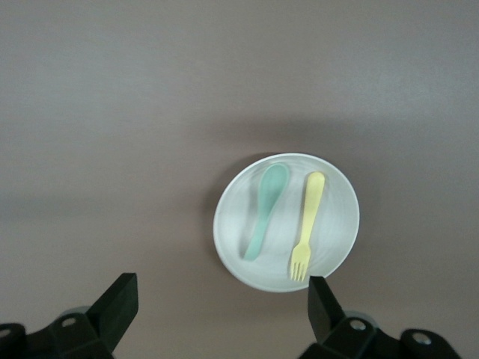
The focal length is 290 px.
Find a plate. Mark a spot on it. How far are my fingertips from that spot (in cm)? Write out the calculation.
Where the fingertips would meet: at (223, 292), depth ≈ 16.4 cm
Plate: at (337, 224), depth ≈ 41.5 cm
Forward = object depth − fingertip depth = 41.5 − 16.4 = 25.1 cm
Right of the fingertips ≈ 14.7 cm
Down from the fingertips ≈ -0.3 cm
Straight-line distance = √(forward² + right² + down²) = √(25.1² + 14.7² + (-0.3)²) = 29.1 cm
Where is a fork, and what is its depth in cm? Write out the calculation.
Pixel: (315, 185)
Edges: (296, 279), (317, 172)
Apparent size = √((317 − 296)² + (279 − 172)²) = 109 px
Actual size ≈ 16.2 cm
Distance = focal length × actual size ÷ apparent size = 290 × 16.2 ÷ 109 = 43.1 cm
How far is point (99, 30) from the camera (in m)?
0.33
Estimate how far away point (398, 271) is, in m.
0.45
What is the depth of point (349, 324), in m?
0.11
